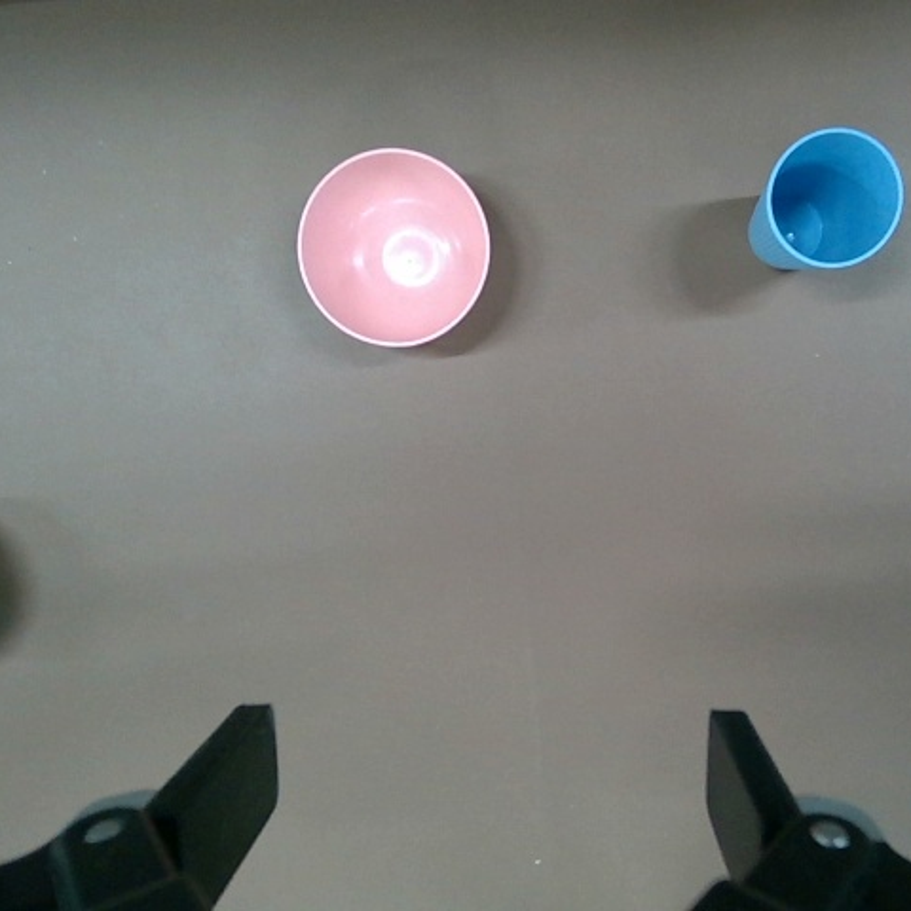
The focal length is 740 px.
Which half of the frame is the better place to drop a tool that must not touch the blue cup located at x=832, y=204, left or right?
left
Which way should I slide the picture under the crop box to centre the blue cup, right or left?
left
